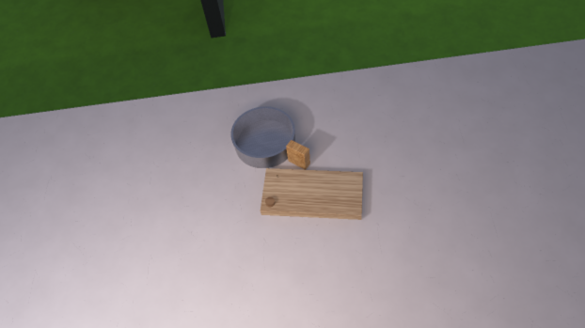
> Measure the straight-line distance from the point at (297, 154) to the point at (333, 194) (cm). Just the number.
11.1
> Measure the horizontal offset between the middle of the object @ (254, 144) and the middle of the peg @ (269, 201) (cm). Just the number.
16.4
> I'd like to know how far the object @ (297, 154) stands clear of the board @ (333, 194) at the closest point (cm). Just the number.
1.1
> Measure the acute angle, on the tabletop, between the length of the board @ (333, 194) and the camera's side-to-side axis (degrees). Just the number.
5
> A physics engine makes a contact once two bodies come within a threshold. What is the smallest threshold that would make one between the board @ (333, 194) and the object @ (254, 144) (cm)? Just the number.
1.1
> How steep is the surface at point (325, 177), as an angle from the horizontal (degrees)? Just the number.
0
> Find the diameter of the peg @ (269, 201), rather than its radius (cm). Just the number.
1.9
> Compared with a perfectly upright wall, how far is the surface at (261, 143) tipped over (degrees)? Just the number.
90
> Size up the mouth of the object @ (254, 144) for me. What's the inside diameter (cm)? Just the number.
12.8
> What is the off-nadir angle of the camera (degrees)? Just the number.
34
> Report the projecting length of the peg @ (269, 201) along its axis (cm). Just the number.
0.8
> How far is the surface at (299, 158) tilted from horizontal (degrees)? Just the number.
89
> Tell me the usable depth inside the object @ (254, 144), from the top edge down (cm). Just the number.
3.8
